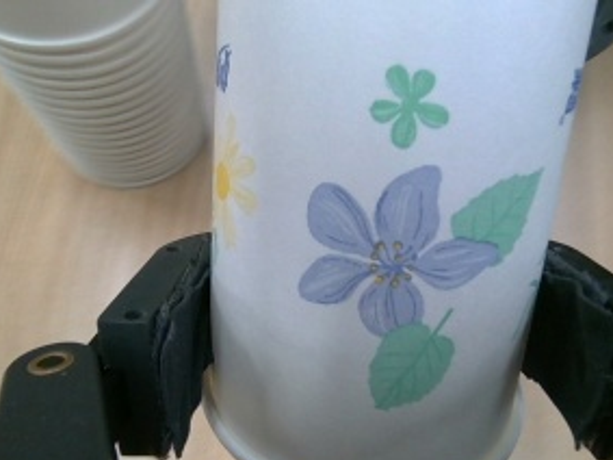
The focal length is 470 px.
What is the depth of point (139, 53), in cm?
15.5
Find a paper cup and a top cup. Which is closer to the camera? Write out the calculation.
Paper cup: pixel (395, 103), depth ≈ 5.9 cm
Top cup: pixel (72, 27), depth ≈ 13.5 cm
Depths: 5.9 < 13.5
Closer: paper cup
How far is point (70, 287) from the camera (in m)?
0.21
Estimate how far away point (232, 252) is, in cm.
7.6
